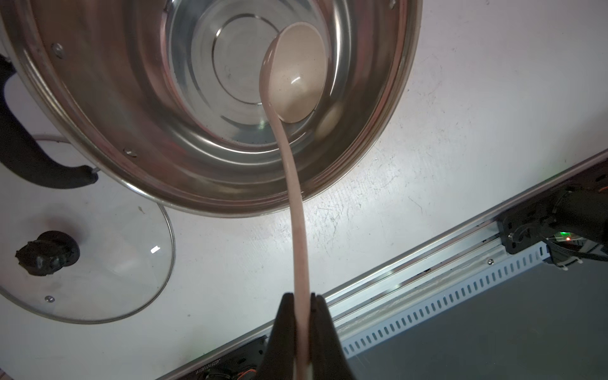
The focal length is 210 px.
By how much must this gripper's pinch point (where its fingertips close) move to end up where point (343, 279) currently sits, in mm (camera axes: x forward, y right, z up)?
(243, 61, -87)

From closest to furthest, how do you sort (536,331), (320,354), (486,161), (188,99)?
(320,354) → (188,99) → (486,161) → (536,331)

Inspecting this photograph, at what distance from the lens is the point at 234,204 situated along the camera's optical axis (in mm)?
173

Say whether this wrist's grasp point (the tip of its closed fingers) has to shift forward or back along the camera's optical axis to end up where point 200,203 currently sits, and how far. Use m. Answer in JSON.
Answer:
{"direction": "forward", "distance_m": 0.071}

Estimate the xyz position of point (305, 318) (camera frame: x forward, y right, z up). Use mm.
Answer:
(80, 0, -46)

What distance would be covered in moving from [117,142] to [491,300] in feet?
1.821

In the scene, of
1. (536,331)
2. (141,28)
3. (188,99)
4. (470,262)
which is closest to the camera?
(141,28)

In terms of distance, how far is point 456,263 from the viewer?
1.129 ft

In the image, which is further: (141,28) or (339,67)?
(339,67)

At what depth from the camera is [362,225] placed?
31.5 cm

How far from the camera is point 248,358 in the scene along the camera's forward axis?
34.7cm

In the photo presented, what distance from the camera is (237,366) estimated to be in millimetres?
339

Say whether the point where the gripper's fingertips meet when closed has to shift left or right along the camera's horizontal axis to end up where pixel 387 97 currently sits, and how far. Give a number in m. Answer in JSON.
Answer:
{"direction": "right", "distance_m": 0.066}

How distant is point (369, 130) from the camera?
179 millimetres

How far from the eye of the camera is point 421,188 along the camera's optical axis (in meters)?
0.309

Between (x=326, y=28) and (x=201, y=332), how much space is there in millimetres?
443

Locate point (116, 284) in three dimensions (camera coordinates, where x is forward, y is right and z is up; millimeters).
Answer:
(303, -270, -130)

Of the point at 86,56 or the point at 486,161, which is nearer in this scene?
the point at 86,56

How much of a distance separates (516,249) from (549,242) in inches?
2.82

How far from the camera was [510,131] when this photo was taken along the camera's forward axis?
29.8 centimetres

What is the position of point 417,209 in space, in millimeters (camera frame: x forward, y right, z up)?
(317, 167, -31)

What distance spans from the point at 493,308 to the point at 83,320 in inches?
26.00

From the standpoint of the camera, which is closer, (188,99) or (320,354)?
(320,354)

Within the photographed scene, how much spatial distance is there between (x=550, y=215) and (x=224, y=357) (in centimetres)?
55.0

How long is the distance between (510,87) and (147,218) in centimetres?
50.8

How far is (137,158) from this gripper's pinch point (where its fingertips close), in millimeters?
172

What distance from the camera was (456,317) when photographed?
370 millimetres
